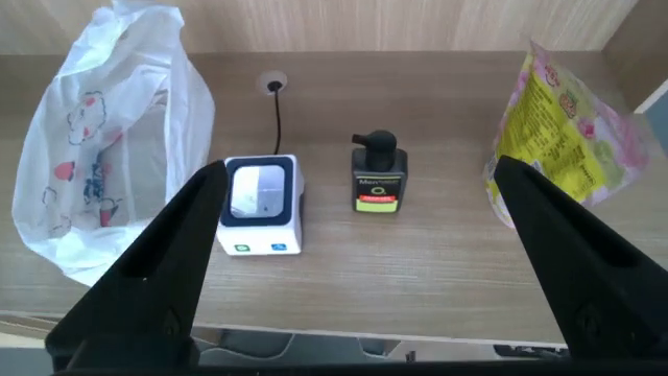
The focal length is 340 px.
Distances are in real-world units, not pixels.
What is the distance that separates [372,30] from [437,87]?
148mm

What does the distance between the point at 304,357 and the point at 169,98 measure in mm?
846

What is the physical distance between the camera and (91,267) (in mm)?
374

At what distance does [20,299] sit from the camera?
43.2cm

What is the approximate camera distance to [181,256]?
0.274ft

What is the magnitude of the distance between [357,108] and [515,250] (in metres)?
0.306

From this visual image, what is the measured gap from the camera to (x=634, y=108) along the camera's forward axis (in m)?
0.518

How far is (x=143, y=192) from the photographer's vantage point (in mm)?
497

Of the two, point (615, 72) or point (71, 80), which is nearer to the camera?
point (71, 80)

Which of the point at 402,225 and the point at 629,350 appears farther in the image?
the point at 402,225

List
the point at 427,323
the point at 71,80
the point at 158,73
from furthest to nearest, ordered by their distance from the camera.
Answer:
the point at 158,73
the point at 71,80
the point at 427,323

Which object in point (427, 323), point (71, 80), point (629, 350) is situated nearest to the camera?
point (629, 350)

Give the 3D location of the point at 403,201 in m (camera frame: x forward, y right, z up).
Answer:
(0.468, 0.096, -0.020)

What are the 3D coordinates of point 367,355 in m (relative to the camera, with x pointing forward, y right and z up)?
(0.991, 0.102, -0.489)

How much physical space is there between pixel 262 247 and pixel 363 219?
136mm

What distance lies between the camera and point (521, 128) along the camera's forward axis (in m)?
0.383

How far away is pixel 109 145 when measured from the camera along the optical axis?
0.541 metres

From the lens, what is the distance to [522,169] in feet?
0.344

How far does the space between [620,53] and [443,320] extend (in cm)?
52.4

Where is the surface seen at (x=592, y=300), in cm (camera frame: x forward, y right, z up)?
(7.4, 5.7, -2.5)

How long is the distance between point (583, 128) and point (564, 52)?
0.378 metres

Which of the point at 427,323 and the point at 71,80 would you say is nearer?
the point at 427,323

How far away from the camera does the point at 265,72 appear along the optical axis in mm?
608
